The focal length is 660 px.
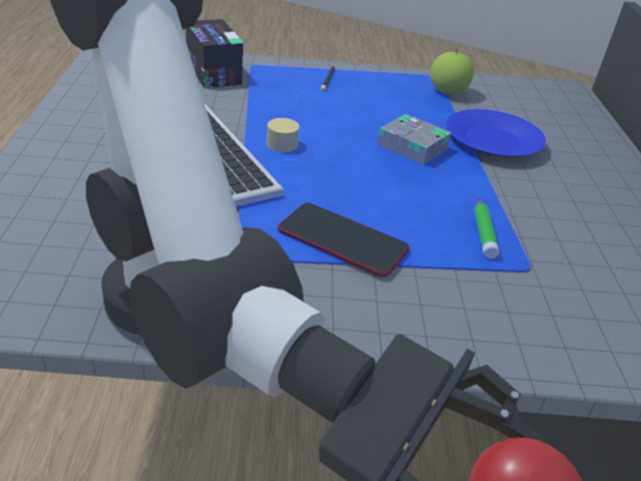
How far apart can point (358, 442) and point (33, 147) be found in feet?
2.344

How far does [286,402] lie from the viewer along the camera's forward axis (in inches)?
59.09

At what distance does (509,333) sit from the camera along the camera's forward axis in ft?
2.296

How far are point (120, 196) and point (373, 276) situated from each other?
12.44 inches

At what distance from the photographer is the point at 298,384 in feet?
1.353

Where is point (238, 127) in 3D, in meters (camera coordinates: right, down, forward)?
(-0.126, -0.174, 1.009)

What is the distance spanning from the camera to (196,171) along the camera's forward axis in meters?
0.450

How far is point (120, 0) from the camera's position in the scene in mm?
464

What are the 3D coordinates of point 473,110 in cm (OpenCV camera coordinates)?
(24.9, -21.2, 108.7)

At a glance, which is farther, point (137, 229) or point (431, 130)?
point (431, 130)

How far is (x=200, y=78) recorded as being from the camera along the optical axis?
3.665 feet

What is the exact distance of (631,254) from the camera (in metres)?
0.838

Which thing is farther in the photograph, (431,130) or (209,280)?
(431,130)

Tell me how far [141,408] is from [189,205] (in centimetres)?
112.1

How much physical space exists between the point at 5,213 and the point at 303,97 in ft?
1.735

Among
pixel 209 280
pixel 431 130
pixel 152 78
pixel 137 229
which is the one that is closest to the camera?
pixel 209 280

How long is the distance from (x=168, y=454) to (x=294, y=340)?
3.467ft

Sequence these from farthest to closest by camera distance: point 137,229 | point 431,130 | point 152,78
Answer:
point 431,130, point 137,229, point 152,78

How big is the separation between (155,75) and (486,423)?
322 millimetres

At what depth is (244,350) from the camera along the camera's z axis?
41.8 centimetres

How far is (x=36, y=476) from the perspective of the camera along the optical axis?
1.284m

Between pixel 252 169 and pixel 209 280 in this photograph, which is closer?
pixel 209 280

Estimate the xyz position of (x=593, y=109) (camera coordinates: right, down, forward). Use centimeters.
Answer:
(48.0, -23.0, 118.4)
